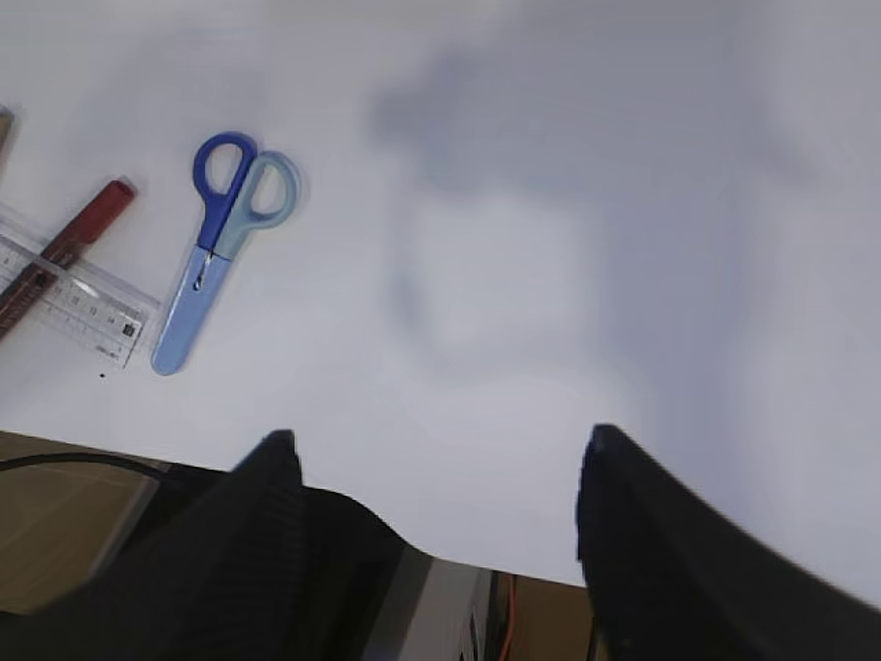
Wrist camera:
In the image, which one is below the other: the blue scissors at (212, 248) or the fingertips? The fingertips appear below the blue scissors at (212, 248) in the image.
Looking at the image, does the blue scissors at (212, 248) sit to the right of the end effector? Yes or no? no
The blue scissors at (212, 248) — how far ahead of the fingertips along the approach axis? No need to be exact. Around 8 inches to go.
